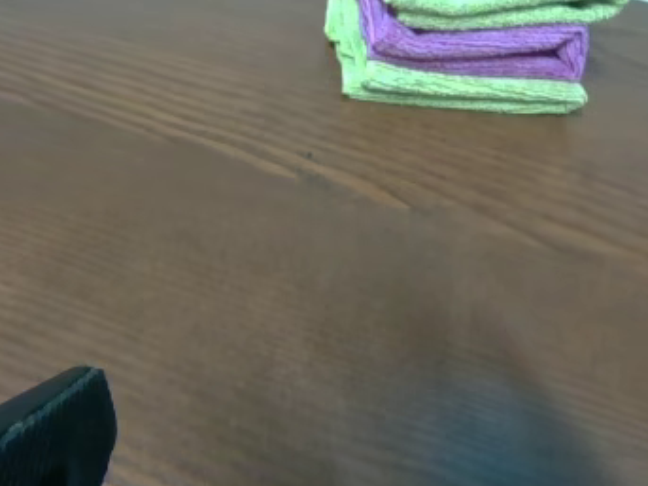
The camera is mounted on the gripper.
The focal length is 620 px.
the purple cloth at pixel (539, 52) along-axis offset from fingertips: 30 cm
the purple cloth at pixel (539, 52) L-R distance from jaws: right by 9 cm
